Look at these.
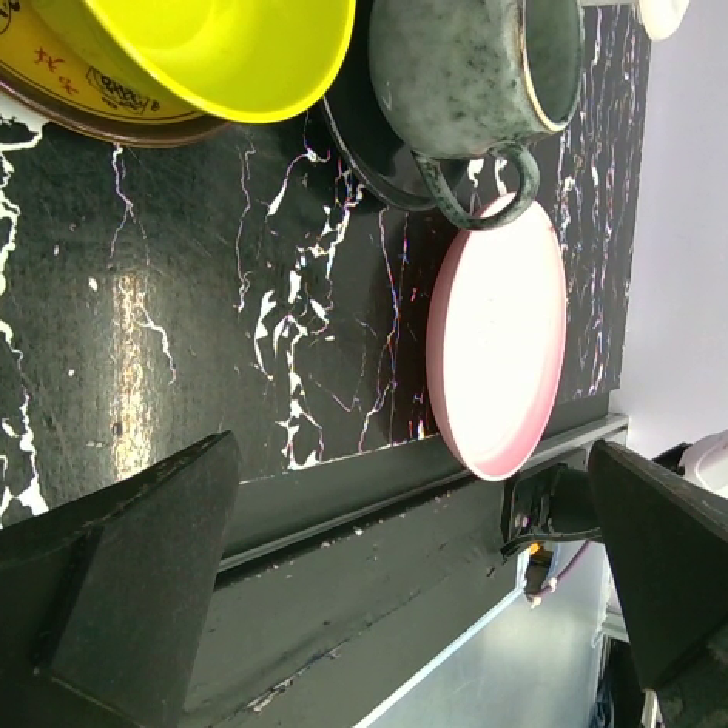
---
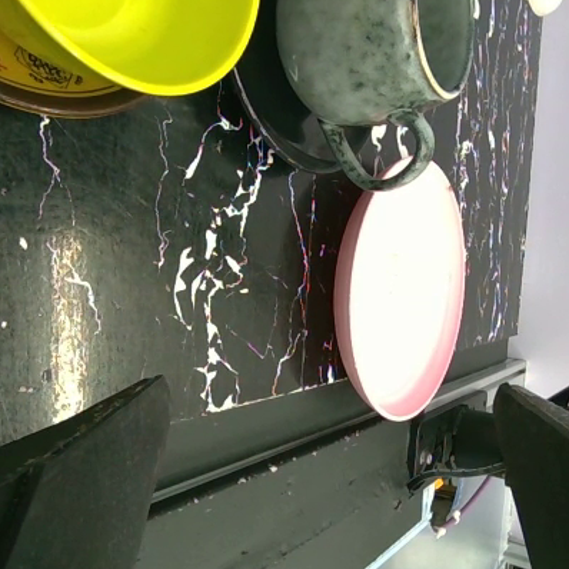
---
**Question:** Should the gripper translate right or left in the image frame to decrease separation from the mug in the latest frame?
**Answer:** right

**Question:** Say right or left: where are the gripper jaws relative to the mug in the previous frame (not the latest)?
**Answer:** left

